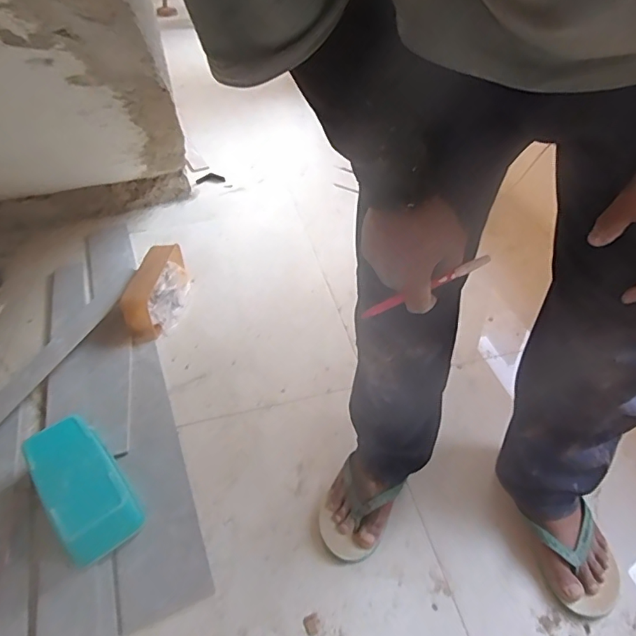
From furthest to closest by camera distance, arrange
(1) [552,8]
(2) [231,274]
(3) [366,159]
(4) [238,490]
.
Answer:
(2) [231,274]
(4) [238,490]
(3) [366,159]
(1) [552,8]

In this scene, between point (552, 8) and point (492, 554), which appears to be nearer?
point (552, 8)

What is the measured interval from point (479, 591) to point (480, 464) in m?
0.207

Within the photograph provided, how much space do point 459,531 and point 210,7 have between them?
2.580ft

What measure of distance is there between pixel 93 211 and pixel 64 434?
101.6 cm

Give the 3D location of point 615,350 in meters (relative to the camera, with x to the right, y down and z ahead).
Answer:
(0.325, 0.035, 0.530)

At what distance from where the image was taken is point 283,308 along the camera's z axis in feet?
4.065

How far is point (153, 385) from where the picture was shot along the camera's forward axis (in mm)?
1067

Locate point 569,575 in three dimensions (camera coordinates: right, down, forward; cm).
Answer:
(36.2, 37.1, 69.7)

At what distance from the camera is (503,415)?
927 mm

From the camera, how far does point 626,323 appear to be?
0.514 metres

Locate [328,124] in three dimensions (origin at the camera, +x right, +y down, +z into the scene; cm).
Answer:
(0.9, -17.4, 43.5)

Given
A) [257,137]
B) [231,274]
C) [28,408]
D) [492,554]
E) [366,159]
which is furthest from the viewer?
[257,137]

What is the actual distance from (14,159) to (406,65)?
100.5 centimetres

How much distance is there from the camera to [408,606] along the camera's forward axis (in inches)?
28.09

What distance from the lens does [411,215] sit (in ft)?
1.546

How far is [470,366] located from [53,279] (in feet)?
3.806

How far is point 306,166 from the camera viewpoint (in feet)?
5.893

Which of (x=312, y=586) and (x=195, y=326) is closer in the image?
(x=312, y=586)

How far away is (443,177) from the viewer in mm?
461

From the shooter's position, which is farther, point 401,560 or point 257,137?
point 257,137

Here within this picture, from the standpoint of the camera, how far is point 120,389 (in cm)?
107.8

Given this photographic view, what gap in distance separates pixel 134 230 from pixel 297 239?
55.6 cm
